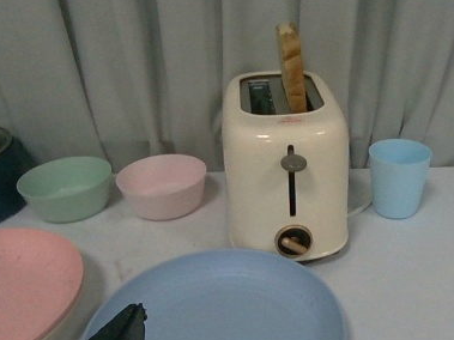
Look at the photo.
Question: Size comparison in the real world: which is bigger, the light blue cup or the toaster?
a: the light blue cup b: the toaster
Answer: b

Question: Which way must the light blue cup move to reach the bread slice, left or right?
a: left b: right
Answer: a

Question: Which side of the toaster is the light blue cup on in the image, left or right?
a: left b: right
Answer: b

